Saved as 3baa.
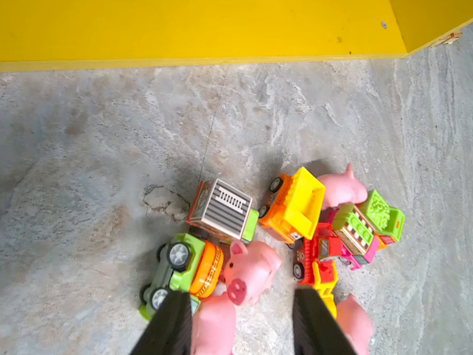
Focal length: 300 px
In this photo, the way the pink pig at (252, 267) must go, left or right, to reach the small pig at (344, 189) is right.
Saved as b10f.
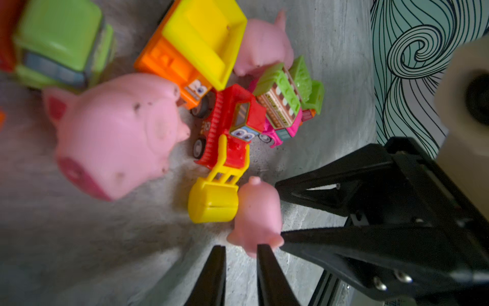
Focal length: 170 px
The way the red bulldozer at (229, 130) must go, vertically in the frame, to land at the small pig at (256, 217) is down.
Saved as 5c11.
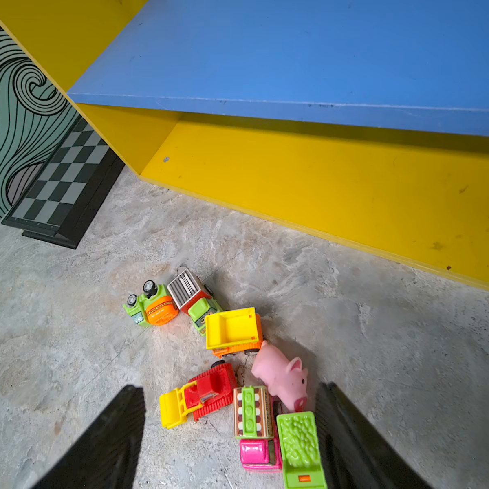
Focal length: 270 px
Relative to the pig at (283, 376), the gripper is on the left.
